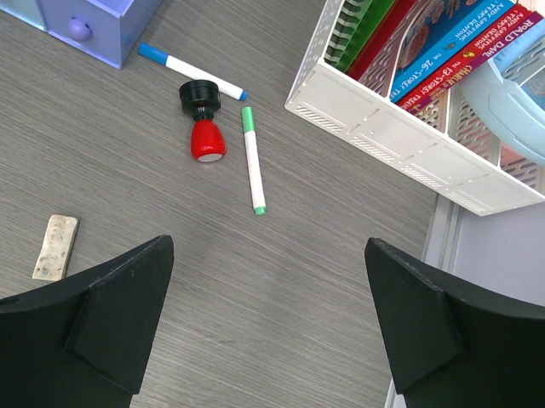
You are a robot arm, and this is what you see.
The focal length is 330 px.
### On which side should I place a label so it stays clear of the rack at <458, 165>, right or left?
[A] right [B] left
B

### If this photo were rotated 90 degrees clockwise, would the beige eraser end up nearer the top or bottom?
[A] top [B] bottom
A

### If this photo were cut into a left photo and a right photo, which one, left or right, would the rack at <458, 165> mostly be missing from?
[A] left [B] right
A

